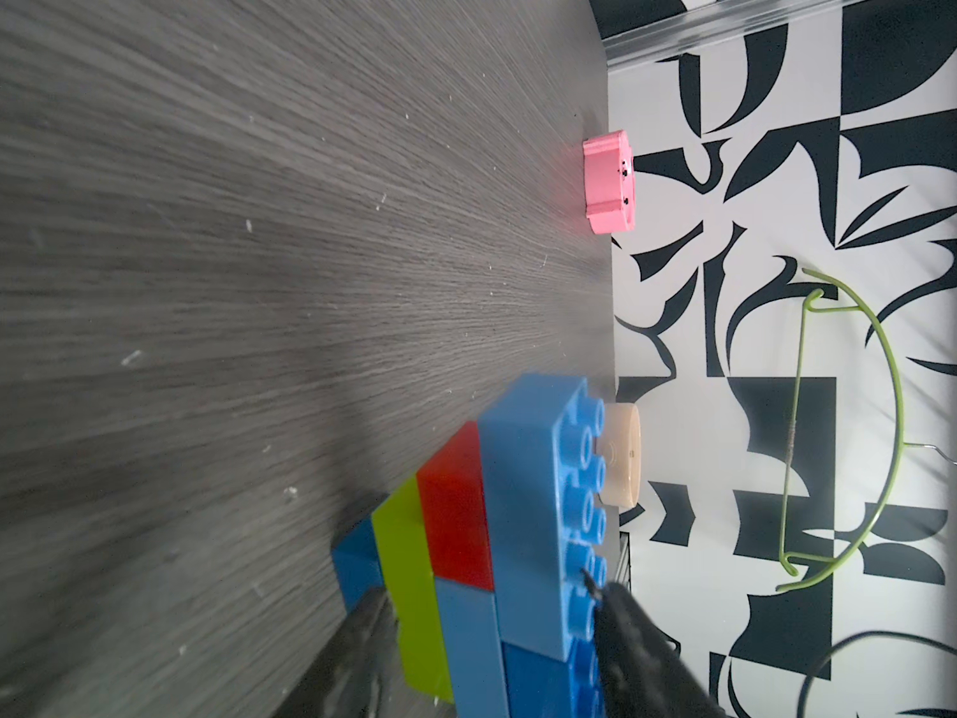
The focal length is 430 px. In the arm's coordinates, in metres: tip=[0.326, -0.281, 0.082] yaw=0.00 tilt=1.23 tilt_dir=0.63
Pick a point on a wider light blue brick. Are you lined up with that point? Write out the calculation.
Wider light blue brick: at (542, 466)
Where the gripper would land if lowered straight down: (280, 570)
Error right in the picture ≈ 0.003 m
Error up in the picture ≈ 0.029 m
Picture right, in the arm's axes = (cos(yaw), sin(yaw)) = (cos(0.00), sin(0.00)) = (1.000, 0.000)
Picture up, in the arm's axes = (-sin(yaw), cos(yaw)) = (0.000, 1.000)
Move = error right × picture right + error up × picture up = 0.003 × (1.000, 0.000) + 0.029 × (0.000, 1.000) = (0.003, 0.029) m
New position = tip + move = (0.326, -0.281) + (0.003, 0.029) = (0.329, -0.252) m
Length of the move = √(0.003² + 0.029²) = 0.029 m
Lined up (within 0.02 m)? 0.029 ≥ 0.02, so no
